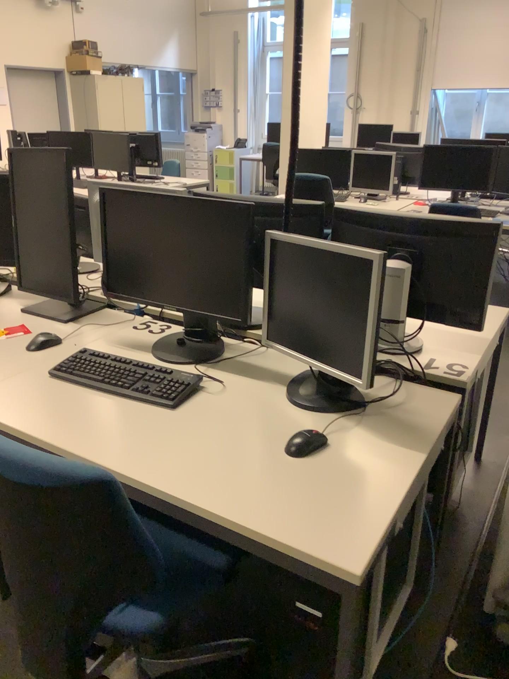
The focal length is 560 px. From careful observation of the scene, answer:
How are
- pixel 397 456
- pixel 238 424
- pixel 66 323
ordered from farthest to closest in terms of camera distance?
pixel 66 323, pixel 238 424, pixel 397 456

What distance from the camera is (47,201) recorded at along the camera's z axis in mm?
2086

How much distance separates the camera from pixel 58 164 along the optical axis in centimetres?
203

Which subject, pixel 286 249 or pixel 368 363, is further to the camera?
pixel 286 249

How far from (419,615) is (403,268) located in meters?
1.14

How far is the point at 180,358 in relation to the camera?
1.84 m

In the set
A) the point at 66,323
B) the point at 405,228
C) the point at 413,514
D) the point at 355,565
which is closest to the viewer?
the point at 355,565

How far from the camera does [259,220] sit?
5.69 ft

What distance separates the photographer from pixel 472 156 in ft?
14.7

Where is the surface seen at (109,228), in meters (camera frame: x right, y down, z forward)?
(-0.47, -0.34, 1.84)

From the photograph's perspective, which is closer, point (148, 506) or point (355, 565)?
point (355, 565)

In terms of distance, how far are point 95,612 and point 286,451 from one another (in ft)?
1.73

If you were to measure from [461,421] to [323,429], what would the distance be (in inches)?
22.1

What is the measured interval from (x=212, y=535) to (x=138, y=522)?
370 mm

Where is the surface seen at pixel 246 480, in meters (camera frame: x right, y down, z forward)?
(-0.02, 0.33, 1.24)

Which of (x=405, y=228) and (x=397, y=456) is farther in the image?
(x=405, y=228)

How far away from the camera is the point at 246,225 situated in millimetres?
1652

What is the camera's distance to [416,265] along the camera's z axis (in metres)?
1.86

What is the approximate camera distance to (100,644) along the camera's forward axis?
125 cm

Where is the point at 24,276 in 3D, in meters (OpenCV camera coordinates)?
(-0.94, -0.23, 2.31)

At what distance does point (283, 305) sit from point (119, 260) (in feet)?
1.99

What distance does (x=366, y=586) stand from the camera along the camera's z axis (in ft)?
3.55

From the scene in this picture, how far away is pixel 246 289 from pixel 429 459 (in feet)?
2.30
